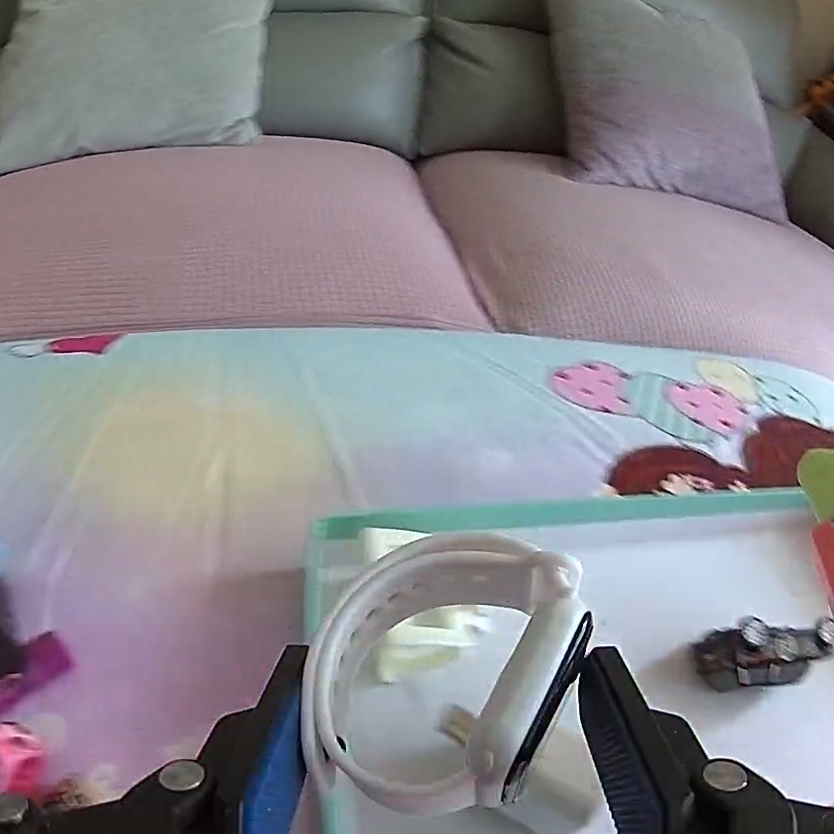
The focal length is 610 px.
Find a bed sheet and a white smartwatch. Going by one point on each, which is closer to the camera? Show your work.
Bed sheet: at (149, 479), depth ≈ 26.6 cm
White smartwatch: at (484, 568), depth ≈ 11.8 cm
Compare the depths: 11.8 < 26.6
Closer: white smartwatch
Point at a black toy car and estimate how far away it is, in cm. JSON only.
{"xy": [753, 653], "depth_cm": 21.6}
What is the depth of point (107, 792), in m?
0.174
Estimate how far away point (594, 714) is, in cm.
10.3
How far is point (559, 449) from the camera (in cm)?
32.2
